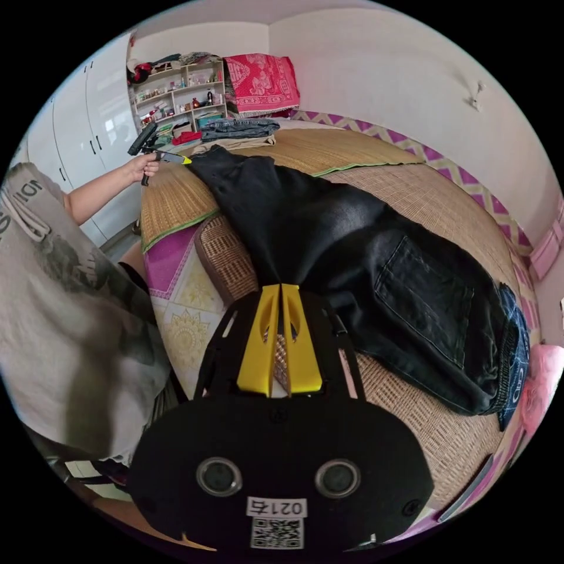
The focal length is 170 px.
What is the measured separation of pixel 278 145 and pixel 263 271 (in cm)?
153.4

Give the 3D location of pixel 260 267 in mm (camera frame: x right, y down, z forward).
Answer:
(-72, -56, 483)

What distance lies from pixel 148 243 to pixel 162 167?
131.9cm

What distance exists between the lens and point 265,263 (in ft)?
1.564

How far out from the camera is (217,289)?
1.625 ft

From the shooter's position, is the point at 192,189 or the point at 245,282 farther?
the point at 192,189

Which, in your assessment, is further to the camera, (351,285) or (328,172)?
(328,172)

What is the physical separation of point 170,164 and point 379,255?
1914mm

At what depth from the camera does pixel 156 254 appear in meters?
0.579

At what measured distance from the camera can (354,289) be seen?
435mm

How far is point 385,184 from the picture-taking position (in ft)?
3.075

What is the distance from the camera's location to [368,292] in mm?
420

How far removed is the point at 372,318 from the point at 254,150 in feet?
5.261

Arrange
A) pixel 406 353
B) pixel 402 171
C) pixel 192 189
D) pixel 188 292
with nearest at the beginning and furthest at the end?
pixel 406 353
pixel 188 292
pixel 192 189
pixel 402 171

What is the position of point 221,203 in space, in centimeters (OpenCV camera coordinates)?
(-26.8, -34.9, 62.8)

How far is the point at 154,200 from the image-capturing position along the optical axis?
74.8cm

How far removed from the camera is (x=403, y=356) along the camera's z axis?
33.8cm
